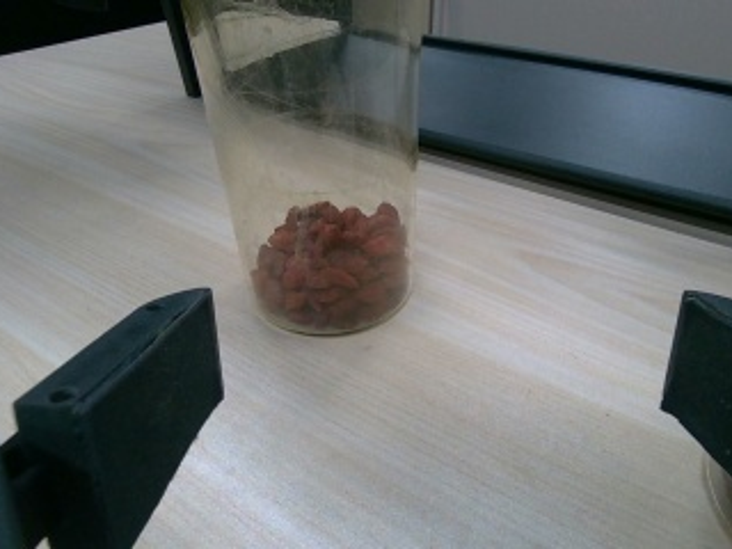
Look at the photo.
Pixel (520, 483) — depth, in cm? 13.3 cm
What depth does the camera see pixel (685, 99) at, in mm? 335 mm
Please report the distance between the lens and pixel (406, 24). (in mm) 134 mm
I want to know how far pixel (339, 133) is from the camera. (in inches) 5.5 in
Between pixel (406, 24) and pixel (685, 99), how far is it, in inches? 11.8 in
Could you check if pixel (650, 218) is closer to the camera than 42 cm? Yes
